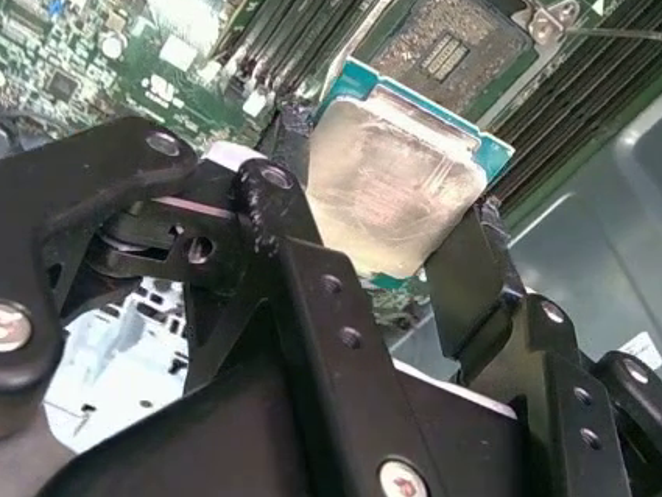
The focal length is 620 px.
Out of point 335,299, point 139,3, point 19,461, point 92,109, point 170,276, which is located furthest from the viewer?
point 92,109

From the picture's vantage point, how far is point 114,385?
0.28 metres

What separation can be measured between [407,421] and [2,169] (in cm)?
6.0

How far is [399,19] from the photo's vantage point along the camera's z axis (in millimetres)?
255

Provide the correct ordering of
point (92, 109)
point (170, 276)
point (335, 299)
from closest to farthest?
point (335, 299), point (170, 276), point (92, 109)

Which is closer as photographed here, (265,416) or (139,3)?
(265,416)

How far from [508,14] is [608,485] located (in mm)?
219

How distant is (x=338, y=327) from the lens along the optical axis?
0.08 m

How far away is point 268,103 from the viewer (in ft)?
0.89

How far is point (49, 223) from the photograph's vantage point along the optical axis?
0.250 feet

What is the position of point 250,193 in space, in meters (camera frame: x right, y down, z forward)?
(-0.014, -0.009, 0.106)

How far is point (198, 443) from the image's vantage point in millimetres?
64

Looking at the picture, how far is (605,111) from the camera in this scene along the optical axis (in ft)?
0.91

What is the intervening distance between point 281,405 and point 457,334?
0.07 m

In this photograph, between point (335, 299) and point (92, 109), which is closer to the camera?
point (335, 299)

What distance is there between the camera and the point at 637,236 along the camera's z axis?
0.25 metres

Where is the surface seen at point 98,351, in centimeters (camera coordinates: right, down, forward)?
(-11.6, 5.1, 31.1)

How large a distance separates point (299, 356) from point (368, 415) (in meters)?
0.01

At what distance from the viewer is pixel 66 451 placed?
2.49 inches

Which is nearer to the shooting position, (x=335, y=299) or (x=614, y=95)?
(x=335, y=299)

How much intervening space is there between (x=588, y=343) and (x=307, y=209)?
0.592ft

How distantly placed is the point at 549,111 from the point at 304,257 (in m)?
0.23

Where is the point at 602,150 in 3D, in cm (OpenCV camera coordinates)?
(13.0, -4.7, 29.2)
